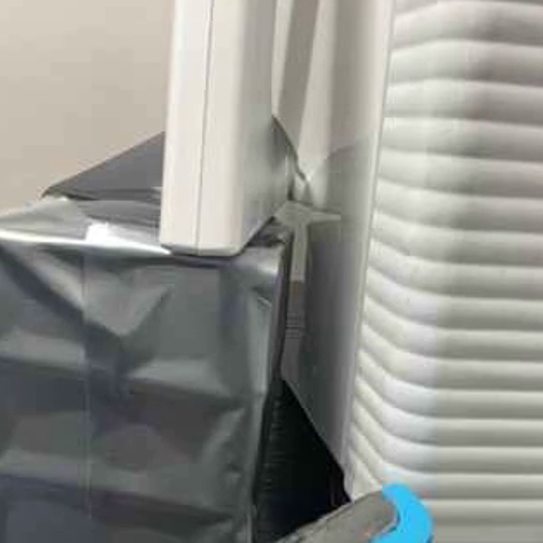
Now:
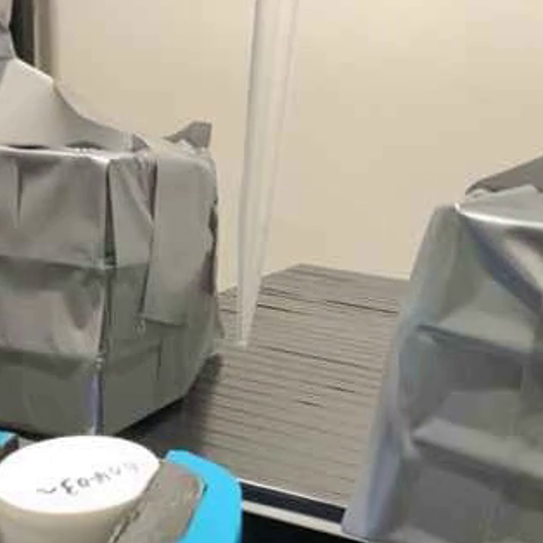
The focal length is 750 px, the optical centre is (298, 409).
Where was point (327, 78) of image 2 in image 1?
out of view
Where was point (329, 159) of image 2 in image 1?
[7, 145]
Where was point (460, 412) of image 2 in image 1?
[34, 439]
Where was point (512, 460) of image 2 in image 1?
[96, 480]
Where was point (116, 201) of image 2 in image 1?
out of view
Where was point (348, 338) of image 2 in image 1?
hidden
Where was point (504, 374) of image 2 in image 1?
[67, 395]
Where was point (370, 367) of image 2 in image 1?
hidden
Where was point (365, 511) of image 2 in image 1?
out of view
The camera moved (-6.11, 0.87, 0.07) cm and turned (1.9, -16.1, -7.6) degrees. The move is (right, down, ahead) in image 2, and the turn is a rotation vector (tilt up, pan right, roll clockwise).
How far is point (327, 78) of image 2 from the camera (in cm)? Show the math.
Match in image 1: out of view, so can't triangulate
Estimated depth ≈ 74.4 cm
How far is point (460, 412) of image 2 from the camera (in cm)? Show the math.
Match in image 1: (34, 439)
Lens distortion: small
Corrected for the turn = (34, 439) rotated by (-1.9, 16.1, 7.6) degrees = (251, 442)
Parallax in x = 251 − 460 = -209 px
Pixels from centre = 251 − 298 = -47 px
Depth = (focal length × move right − pixels from centre × move ahead) / parallax = (750 × (-6.11) − (-47) × 0.07) / (-209) = (-4582.5 − (-3.29)) / (-209) = -4579.21 / (-209) = 21.9 cm
